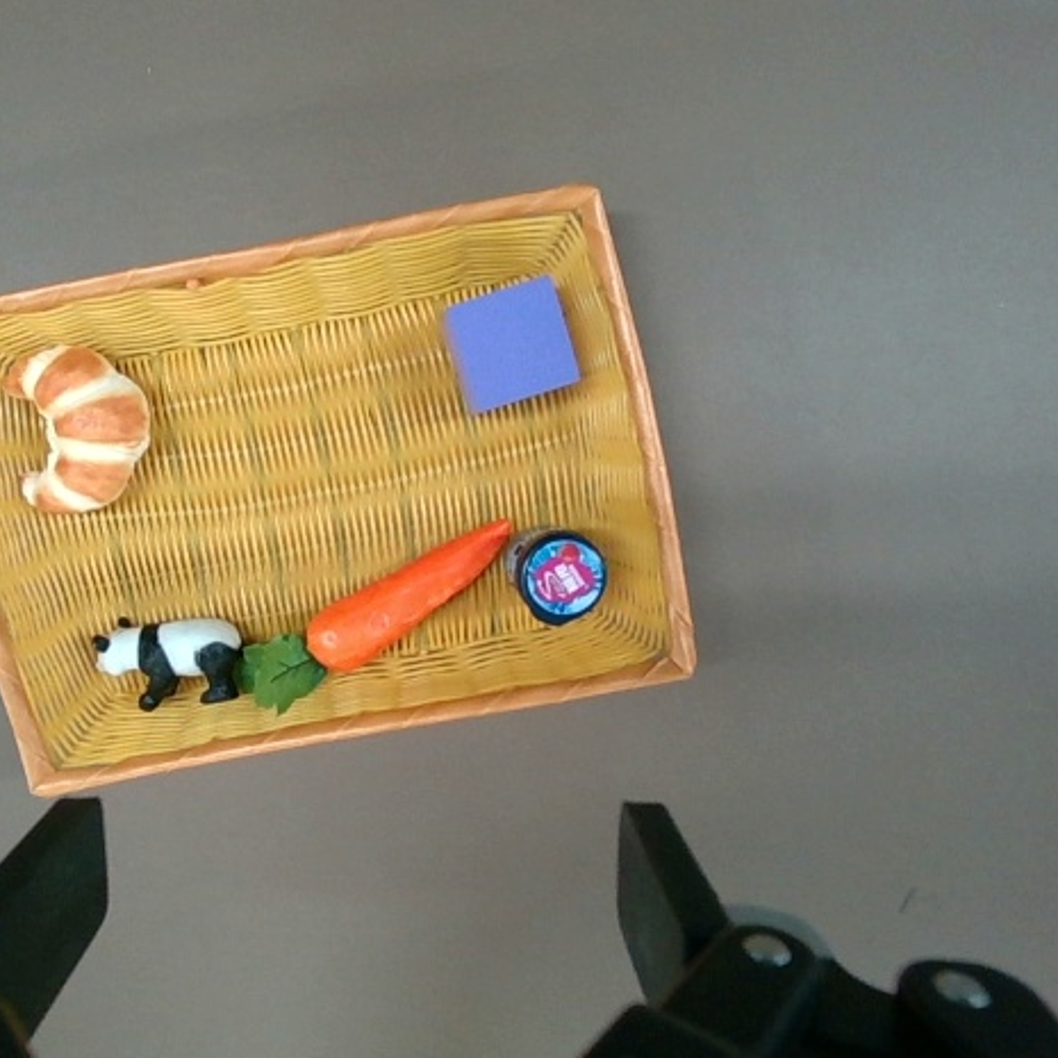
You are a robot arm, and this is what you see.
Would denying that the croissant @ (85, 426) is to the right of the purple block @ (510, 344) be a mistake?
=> no
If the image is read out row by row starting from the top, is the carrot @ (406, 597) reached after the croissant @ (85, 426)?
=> yes
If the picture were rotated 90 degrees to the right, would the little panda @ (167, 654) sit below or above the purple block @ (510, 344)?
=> above
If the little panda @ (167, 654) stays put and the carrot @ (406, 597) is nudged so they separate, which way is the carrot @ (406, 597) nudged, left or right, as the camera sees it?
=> right
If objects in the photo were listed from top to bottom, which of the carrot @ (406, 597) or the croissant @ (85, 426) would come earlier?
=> the croissant
